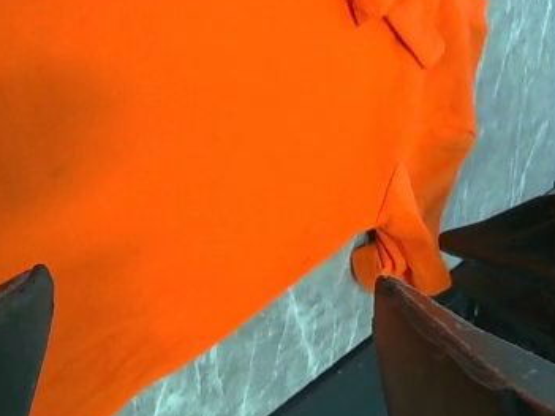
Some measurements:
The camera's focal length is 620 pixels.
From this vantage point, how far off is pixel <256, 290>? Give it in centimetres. 35 centimetres
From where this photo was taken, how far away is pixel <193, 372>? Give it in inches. 13 inches
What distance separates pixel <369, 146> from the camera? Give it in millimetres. 421 millimetres
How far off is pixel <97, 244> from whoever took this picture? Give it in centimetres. 26 centimetres
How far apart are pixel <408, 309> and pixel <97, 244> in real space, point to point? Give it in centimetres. 18 centimetres
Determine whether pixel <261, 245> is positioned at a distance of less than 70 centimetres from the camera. yes
